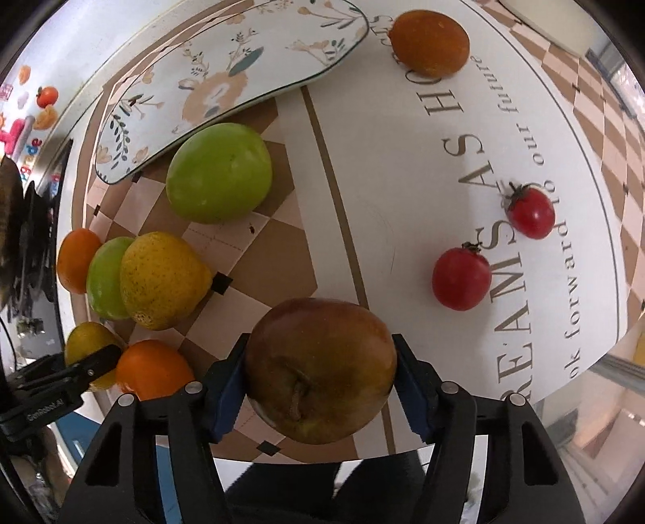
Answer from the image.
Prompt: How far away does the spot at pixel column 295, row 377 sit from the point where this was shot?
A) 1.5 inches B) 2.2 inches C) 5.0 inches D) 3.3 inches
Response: D

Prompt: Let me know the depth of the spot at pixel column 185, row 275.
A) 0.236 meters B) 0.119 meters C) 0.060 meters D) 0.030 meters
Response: B

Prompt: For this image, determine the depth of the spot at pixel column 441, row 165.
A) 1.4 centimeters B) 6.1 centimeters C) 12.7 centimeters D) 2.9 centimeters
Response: C

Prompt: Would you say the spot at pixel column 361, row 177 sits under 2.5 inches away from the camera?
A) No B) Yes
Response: A

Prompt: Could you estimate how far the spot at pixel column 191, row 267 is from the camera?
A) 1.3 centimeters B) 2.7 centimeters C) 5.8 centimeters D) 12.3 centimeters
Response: D

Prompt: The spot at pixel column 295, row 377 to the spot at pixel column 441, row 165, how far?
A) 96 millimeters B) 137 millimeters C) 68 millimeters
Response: B

